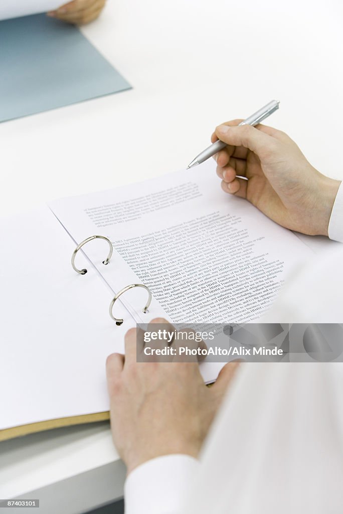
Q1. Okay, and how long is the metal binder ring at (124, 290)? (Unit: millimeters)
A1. It measures roughly 43 mm.

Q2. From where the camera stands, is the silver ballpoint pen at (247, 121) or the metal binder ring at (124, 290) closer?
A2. The metal binder ring, by the look of it.

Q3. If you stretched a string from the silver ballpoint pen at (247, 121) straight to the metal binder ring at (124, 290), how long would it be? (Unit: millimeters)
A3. About 298 mm apart.

